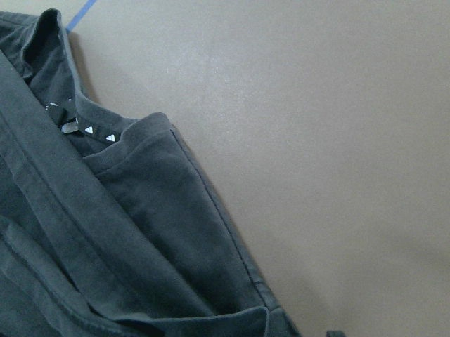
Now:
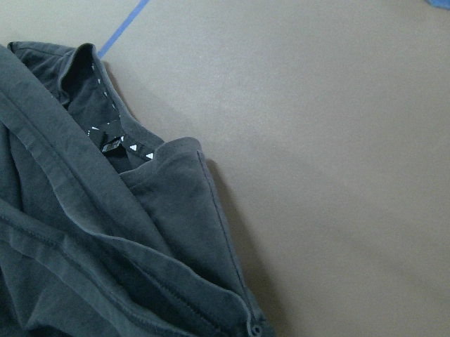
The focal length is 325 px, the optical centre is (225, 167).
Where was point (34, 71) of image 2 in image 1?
[1, 44]
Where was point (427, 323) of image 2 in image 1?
out of view
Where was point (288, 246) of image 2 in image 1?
[293, 221]
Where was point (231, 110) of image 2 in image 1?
[222, 68]
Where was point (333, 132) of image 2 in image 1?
[345, 83]
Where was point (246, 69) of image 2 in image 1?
[238, 22]
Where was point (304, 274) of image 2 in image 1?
[314, 255]
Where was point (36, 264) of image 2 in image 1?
out of view
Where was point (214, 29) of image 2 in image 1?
out of view
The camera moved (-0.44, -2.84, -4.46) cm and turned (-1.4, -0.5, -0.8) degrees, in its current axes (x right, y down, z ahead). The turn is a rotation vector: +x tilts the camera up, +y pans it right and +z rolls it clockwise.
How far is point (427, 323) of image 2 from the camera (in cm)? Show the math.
Same point in image 1: out of view, so can't triangulate
Estimated depth ≈ 18.4 cm
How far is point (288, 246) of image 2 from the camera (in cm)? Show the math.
Same point in image 1: (293, 221)
Lens distortion: small
With the camera's turn undone = (293, 221) rotated by (1.4, 0.5, 0.8) degrees = (295, 214)
Disparity in y = 214 − 246 = -32 px
Pixels from centre = 214 − 167 = 47 px
Depth = (focal length × move down − pixels from centre × move ahead) ÷ disparity = (325 × (-2.84) − 47 × (-4.46)) ÷ (-32) = (-923 − (-209.62)) ÷ (-32) = -713.38 ÷ (-32) = 22.3 cm
